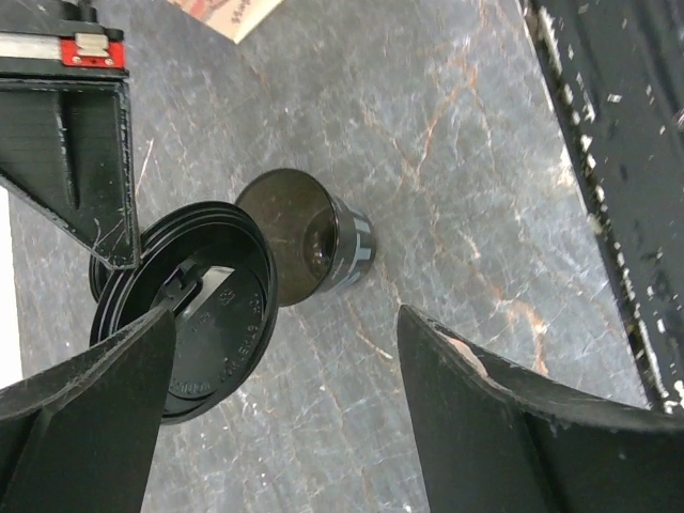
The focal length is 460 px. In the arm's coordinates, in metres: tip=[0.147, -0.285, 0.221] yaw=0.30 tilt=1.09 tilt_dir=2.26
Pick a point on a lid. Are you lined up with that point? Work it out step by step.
Lid: at (205, 273)
Spot straight below the gripper: (467, 303)
Offset right in the image ≈ -0.059 m
Offset up in the image ≈ 0.017 m
Image right, in the arm's axes = (cos(yaw), sin(yaw)) = (cos(0.30), sin(0.30)) = (0.955, 0.296)
Image up, in the arm's axes = (-sin(yaw), cos(yaw)) = (-0.296, 0.955)
Move = offset right × image right + offset up × image up = -0.059 × (0.955, 0.296) + 0.017 × (-0.296, 0.955) = (-0.061, -0.001) m
Target = tip + move = (0.147, -0.285) + (-0.061, -0.001) = (0.086, -0.286) m
Length of the move = √((-0.061)² + (-0.001)²) = 0.061 m
Lined up (within 0.02 m)? 0.061 ≥ 0.02, so no
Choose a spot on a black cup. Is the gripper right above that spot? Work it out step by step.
Black cup: at (319, 234)
Spot straight below the gripper: (467, 303)
Offset right in the image ≈ -0.112 m
Offset up in the image ≈ 0.055 m
Image right, in the arm's axes = (cos(yaw), sin(yaw)) = (cos(0.30), sin(0.30)) = (0.955, 0.296)
Image up, in the arm's axes = (-sin(yaw), cos(yaw)) = (-0.296, 0.955)
Move = offset right × image right + offset up × image up = -0.112 × (0.955, 0.296) + 0.055 × (-0.296, 0.955) = (-0.123, 0.019) m
Target = tip + move = (0.147, -0.285) + (-0.123, 0.019) = (0.024, -0.266) m
Length of the move = √((-0.123)² + 0.019²) = 0.124 m
Lined up (within 0.02 m)? 0.124 ≥ 0.02, so no
